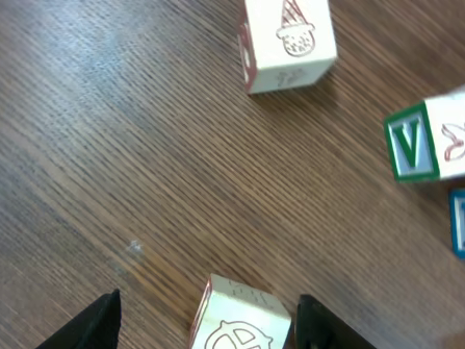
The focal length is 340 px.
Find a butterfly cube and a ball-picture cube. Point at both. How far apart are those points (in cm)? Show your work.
Butterfly cube: pixel (450, 135), depth ≈ 12.0 cm
Ball-picture cube: pixel (286, 30), depth ≈ 12.1 cm
Difference across the image ≈ 7.0 cm
Depth difference = 12.1 − 12.0 = 0.1 cm
Distance = √(difference across the image² + depth difference²) = √(7.0² + 0.1²) = 7.0 cm
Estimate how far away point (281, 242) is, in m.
0.148
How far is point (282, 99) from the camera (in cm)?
15.0
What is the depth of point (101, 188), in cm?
14.8
